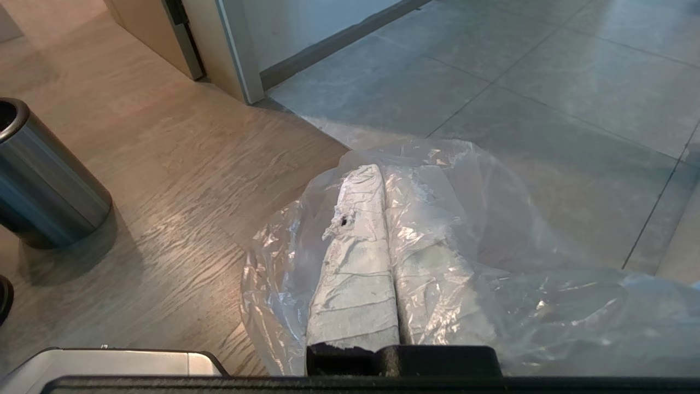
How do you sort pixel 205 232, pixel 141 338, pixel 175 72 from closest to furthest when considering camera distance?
pixel 141 338, pixel 205 232, pixel 175 72

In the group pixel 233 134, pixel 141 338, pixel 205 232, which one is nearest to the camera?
pixel 141 338

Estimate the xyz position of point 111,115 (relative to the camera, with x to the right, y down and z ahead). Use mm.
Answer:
(-860, -307, 1257)

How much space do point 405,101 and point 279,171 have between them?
0.54 meters

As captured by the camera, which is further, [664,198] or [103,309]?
[664,198]

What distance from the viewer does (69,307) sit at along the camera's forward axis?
814mm

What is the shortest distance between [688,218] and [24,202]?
5.369 ft

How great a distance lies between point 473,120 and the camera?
119.0cm

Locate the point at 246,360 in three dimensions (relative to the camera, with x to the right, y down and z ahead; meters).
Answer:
(-0.217, 0.335, 0.733)

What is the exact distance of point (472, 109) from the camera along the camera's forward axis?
1.23 m

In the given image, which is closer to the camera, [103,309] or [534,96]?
[103,309]

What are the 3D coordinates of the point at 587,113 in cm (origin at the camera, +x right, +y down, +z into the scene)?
(82.8, -30.6, 120.7)

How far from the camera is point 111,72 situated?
56.85 inches

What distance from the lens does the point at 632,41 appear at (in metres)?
1.51

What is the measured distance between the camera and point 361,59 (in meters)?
1.45

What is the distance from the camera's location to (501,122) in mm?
1178

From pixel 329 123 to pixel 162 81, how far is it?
2.412ft

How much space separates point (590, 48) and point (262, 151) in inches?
57.00

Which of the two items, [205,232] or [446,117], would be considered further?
[446,117]

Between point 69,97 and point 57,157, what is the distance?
0.71 m

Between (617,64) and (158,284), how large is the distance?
180.6cm

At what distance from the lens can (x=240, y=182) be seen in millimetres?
1040

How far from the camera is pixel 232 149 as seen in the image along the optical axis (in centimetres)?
112.9
